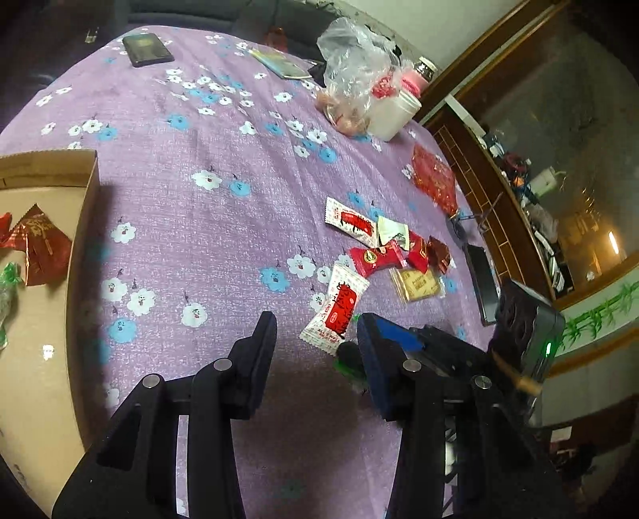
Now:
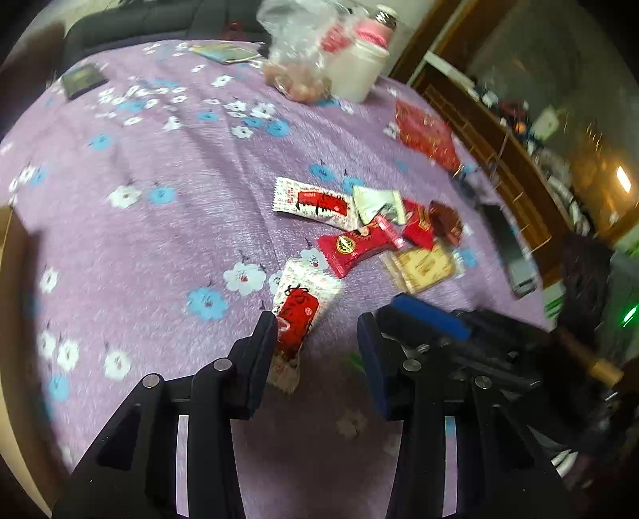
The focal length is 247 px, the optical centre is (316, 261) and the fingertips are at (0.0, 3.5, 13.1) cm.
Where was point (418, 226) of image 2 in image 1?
[419, 253]
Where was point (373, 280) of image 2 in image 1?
[383, 286]
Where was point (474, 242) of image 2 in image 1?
[457, 274]
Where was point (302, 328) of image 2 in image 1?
[348, 312]
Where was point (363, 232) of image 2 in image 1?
[382, 250]
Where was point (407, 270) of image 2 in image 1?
[406, 283]
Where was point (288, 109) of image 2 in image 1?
[337, 141]
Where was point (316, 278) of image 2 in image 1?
[353, 278]
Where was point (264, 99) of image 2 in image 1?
[317, 125]
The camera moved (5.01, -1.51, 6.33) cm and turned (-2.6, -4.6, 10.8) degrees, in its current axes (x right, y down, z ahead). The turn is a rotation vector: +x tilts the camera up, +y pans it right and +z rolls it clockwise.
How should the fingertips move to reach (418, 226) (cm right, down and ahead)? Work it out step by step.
Same point in image 1: (419, 253)
Lens distortion: too large to triangulate
Depth: about 20.7 cm
Right of the camera: about 9.2 cm
Down from the camera: about -3.2 cm
From the fingertips = (right, down, depth) - fingertips = (9.2, -3.2, 20.7) - (0.0, 3.5, 13.1) = (9.2, -6.7, 7.6) cm
If I closed now, would that point be between the fingertips? no
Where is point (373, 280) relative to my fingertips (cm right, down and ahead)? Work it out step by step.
Same point in image 1: (383, 286)
Lens distortion: small
With the camera's turn undone = (383, 286) rotated by (2.6, 4.6, -10.8) degrees = (407, 260)
Disparity in x = 407 - 373 = 34 px
Pixels from centre = 407 - 316 = 91 px
Depth = (focal length * move right - pixels from centre * move ahead) / disparity = (247 * 5.01 - 91 * 6.33) / 34 = (1237.47 - 576.03) / 34 = 661.44 / 34 = 19.5 cm
Right of the camera = (x - centre x) * depth / focal length = (373 - 316) * 19.5 / 247 = 4.5 cm
Down from the camera = (y - centre y) * depth / focal length = (280 - 261) * 19.5 / 247 = 1.5 cm
From the fingertips = (right, down, depth) - fingertips = (4.5, 1.5, 19.5) - (0.0, 3.5, 13.1) = (4.5, -2.0, 6.4) cm
If I closed now, would that point be between the fingertips? no
